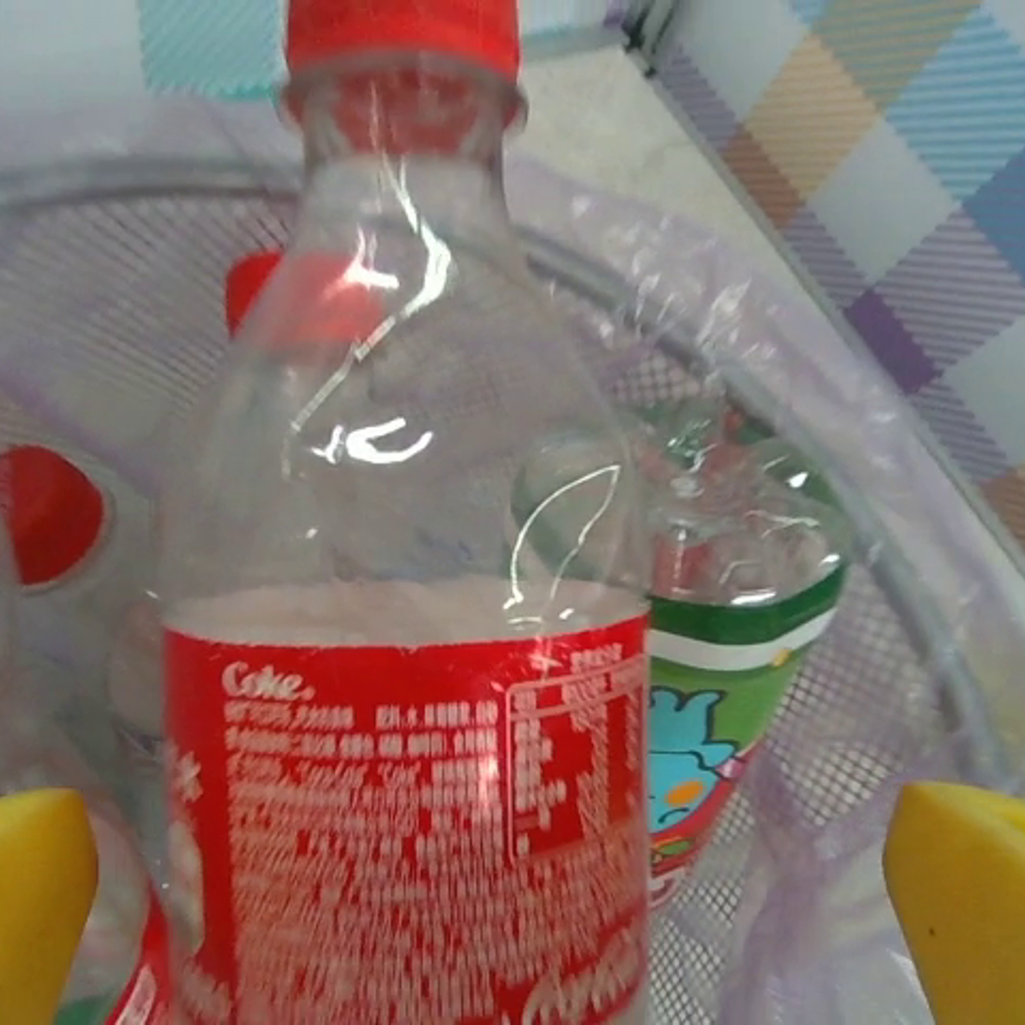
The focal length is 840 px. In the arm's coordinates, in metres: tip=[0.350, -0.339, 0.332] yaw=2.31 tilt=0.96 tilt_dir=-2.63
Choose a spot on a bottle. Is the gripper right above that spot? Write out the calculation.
Bottle: pixel (404, 695)
Where the gripper would land: (488, 832)
Error right in the image ≈ -0.013 m
Error up in the image ≈ 0.011 m
Image right, in the arm's axes = (cos(yaw), sin(yaw)) = (cos(2.31), sin(2.31)) = (-0.674, 0.739)
Image up, in the arm's axes = (-sin(yaw), cos(yaw)) = (-0.739, -0.674)
Move = error right × image right + error up × image up = -0.013 × (-0.674, 0.739) + 0.011 × (-0.739, -0.674) = (0.001, -0.017) m
New position = tip + move = (0.350, -0.339) + (0.001, -0.017) = (0.351, -0.356) m
Distance to move = √(0.001² + (-0.017)²) = 0.017 m
Lined up (within 0.02 m)? 0.017 < 0.02, so yes
